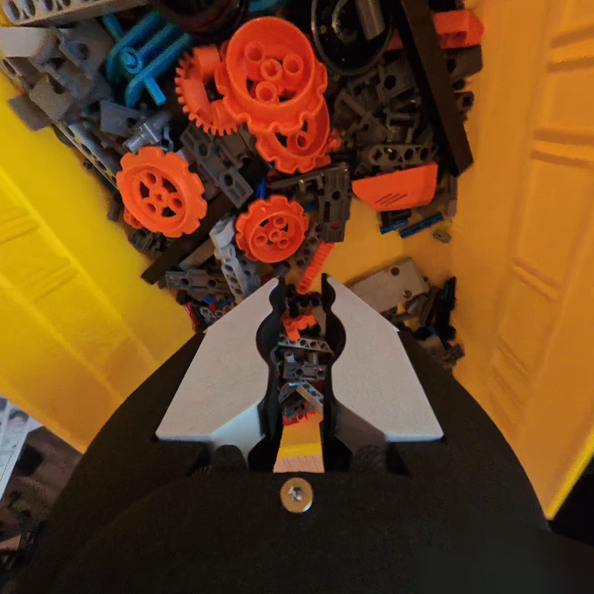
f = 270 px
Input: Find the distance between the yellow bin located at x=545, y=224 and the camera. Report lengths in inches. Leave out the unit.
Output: 3.8
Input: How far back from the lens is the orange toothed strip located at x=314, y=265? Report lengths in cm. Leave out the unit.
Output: 16.5
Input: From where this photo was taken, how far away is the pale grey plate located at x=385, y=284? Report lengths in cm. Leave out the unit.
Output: 17.2
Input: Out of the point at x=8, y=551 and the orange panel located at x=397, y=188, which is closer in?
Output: orange panel located at x=397, y=188
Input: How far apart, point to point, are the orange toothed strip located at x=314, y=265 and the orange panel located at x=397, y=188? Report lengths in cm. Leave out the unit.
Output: 6.0
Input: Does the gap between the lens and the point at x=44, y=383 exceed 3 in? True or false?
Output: True.
